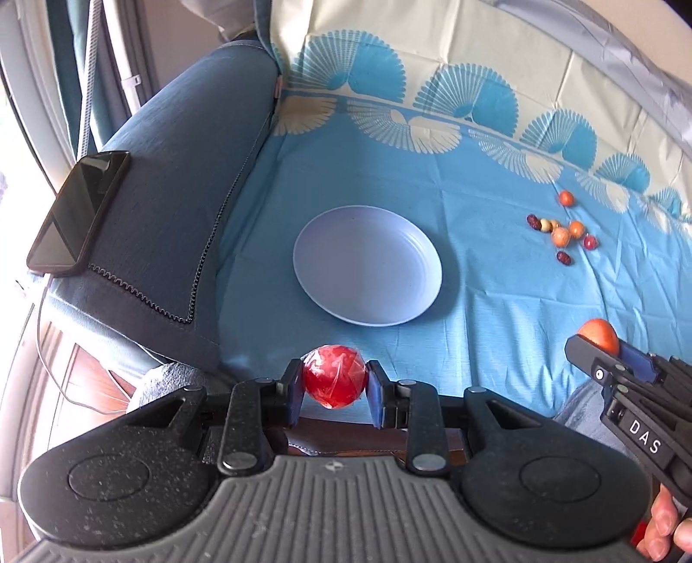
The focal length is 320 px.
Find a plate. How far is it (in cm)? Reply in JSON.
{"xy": [368, 266], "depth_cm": 42.6}
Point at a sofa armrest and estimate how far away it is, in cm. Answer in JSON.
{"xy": [173, 182], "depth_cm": 31.0}
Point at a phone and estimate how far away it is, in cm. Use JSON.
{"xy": [78, 212], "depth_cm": 22.8}
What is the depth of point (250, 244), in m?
0.417
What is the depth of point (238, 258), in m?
0.402
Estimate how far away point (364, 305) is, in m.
0.391
